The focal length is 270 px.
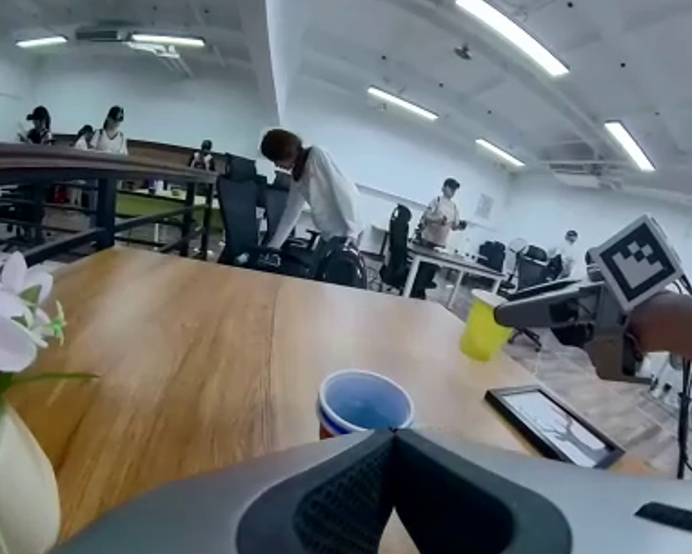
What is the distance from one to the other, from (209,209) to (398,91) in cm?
437.4

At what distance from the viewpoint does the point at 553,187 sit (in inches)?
191.87

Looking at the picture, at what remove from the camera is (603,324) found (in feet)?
0.61

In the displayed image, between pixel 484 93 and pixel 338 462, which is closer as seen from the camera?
pixel 338 462

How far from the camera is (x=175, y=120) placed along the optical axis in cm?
456.2

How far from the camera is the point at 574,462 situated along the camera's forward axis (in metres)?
0.23

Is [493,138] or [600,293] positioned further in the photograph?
[493,138]

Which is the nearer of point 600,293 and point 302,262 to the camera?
point 600,293

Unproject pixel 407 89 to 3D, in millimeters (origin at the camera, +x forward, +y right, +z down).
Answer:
(4458, 1020, -3452)

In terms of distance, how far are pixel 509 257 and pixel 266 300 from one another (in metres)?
5.99

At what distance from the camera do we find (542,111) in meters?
3.47

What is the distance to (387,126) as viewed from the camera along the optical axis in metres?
5.28

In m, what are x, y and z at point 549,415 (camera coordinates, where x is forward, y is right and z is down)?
(0.334, 0.323, 0.222)

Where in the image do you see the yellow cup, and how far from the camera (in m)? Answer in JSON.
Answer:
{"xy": [484, 331], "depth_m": 0.300}

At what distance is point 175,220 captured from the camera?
1.96m

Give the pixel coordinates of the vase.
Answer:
(9, 494)

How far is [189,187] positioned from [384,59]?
3701 mm

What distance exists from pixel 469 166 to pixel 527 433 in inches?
255.39

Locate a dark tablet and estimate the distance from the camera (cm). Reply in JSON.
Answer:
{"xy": [554, 427], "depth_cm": 30.3}

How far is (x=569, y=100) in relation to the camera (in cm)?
279.3
